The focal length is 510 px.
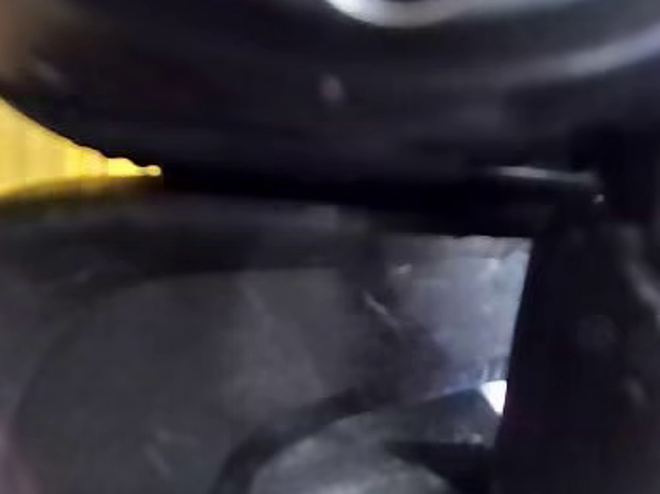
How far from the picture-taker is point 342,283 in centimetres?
7.8

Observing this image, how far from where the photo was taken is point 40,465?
83 mm

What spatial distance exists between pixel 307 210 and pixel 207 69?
1.02 inches

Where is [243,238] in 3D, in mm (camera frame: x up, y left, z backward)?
(1, 12, -77)

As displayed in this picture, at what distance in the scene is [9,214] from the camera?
3.13 inches

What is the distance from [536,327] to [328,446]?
4.0cm

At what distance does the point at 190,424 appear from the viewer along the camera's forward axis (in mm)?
80

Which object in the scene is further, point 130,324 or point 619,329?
point 130,324

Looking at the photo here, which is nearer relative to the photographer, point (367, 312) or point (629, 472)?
point (629, 472)

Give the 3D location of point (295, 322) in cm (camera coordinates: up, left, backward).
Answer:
(-1.2, 0.5, -7.9)

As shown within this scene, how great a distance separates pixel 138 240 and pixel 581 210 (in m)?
0.059

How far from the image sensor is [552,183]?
6.2 centimetres

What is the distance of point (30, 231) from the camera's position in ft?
0.261

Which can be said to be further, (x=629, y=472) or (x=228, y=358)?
(x=228, y=358)

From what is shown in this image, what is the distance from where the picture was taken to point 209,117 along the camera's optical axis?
0.196 ft

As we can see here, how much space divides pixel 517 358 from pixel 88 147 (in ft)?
0.192

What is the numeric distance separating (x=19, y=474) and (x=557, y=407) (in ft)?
0.265

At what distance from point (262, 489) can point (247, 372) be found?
0.019 metres

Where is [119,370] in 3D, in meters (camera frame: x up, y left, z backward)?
(-0.019, 0.031, -0.081)

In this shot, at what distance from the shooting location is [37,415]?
82mm

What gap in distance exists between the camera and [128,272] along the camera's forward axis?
7.9cm
